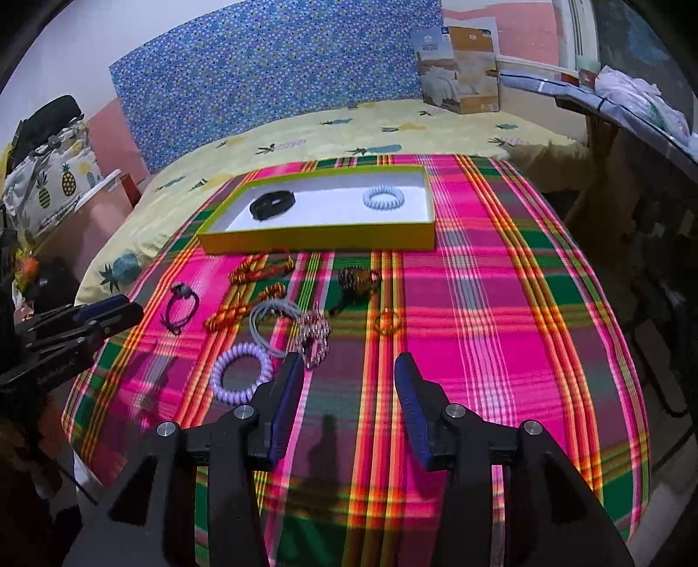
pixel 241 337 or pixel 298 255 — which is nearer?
pixel 241 337

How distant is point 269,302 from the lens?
0.719 ft

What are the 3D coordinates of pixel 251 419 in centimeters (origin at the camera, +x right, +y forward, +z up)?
(-3.0, 7.3, -3.9)

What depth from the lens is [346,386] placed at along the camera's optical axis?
6.79 inches

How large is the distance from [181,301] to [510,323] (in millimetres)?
322

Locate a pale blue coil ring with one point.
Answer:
(381, 196)

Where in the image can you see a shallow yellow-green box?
[318,240]

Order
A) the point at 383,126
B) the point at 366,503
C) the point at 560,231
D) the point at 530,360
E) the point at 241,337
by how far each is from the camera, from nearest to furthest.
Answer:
the point at 366,503 < the point at 530,360 < the point at 241,337 < the point at 560,231 < the point at 383,126

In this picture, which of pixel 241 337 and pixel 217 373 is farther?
pixel 241 337

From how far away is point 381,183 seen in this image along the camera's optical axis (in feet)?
1.164

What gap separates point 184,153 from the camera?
1173mm

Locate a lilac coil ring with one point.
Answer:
(240,366)

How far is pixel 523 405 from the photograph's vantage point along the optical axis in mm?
138

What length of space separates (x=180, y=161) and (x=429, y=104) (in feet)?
4.740

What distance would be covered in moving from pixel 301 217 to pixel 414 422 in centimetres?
29.5

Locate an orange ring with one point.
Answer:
[387, 322]

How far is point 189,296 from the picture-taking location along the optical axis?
0.854 feet

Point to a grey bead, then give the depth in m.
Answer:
(181, 307), 0.252 m

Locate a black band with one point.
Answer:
(271,204)

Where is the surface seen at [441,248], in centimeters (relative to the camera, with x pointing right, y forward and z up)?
(9.3, 25.2, 4.4)

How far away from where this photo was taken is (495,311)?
0.194m

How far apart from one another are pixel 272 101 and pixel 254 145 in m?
0.429

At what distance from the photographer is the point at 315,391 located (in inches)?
6.81
